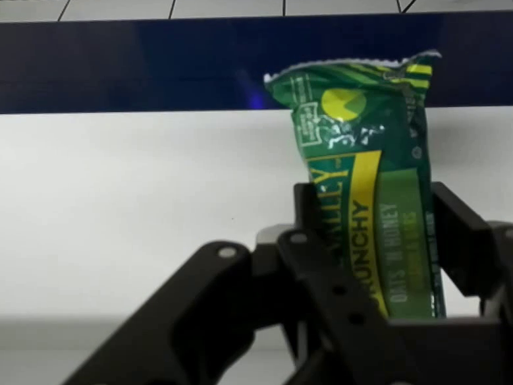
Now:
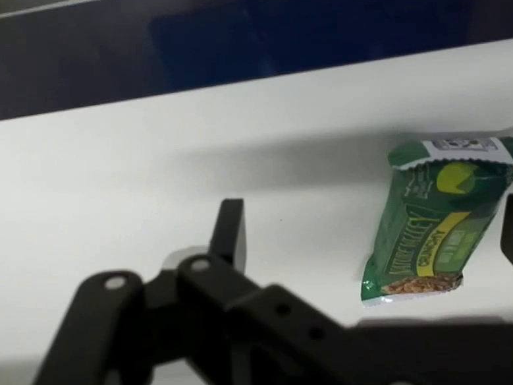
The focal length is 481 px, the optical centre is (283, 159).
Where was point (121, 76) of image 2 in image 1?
[117, 89]
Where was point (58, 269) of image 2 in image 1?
[34, 238]
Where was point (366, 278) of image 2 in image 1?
hidden
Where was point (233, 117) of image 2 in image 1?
[202, 133]
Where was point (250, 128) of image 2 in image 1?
[214, 143]
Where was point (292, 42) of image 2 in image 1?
[255, 82]
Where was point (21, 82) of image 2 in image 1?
[33, 82]
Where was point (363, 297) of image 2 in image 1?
hidden
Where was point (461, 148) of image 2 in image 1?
hidden
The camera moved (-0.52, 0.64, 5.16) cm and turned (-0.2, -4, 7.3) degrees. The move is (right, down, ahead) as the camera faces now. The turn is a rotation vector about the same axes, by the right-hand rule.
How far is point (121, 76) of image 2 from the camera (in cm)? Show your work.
Match in image 1: (117, 89)
Lens distortion: small
Without the rotation = (117, 89) rotated by (0.2, 4, -7.3) degrees = (146, 108)
Shift in y = 108 - 76 = 32 px
Pixels from centre = 108 - 159 = -51 px
Depth = (focal length * move down - pixels from centre * move ahead) / shift = (481 * 0.64 - (-51) * 5.16) / 32 = (307.84 - (-263.16)) / 32 = 571 / 32 = 17.8 cm
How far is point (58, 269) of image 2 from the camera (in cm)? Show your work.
Match in image 1: (34, 238)
Lens distortion: small
Without the rotation = (34, 238) rotated by (0.2, 4, -7.3) degrees = (87, 262)
Shift in x = 87 - 58 = 29 px
Pixels from centre = 87 - 283 = -196 px
Depth = (focal length * move right - pixels from centre * move ahead) / shift = (481 * (-0.52) - (-196) * 5.16) / 29 = (-250.12 - (-1011.36)) / 29 = 761.24 / 29 = 26.2 cm
